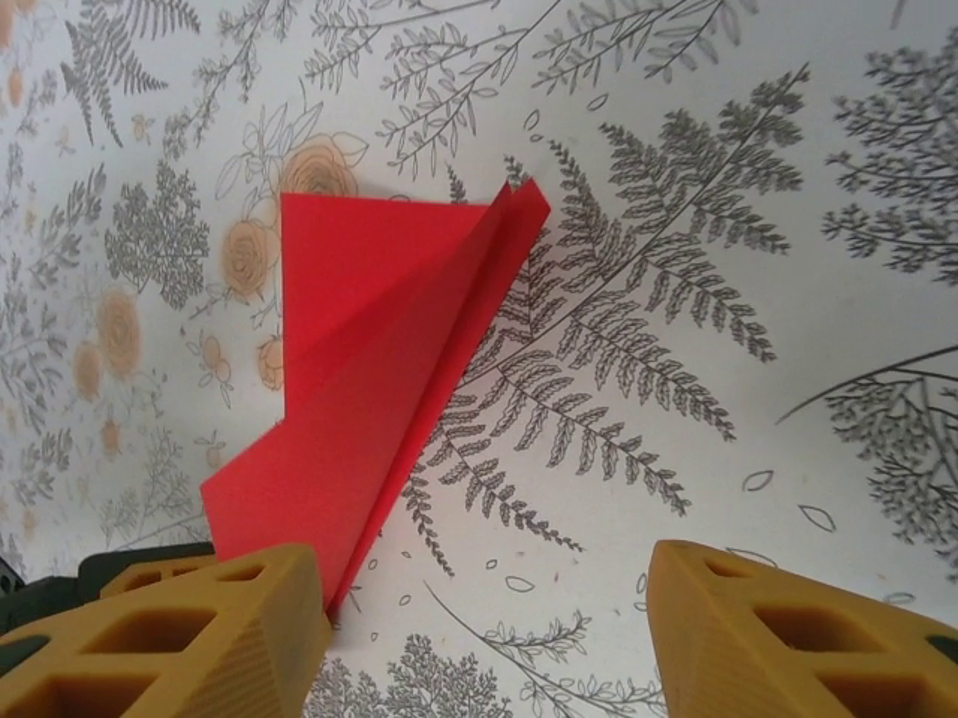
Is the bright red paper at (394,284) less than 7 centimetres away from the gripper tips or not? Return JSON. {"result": false}
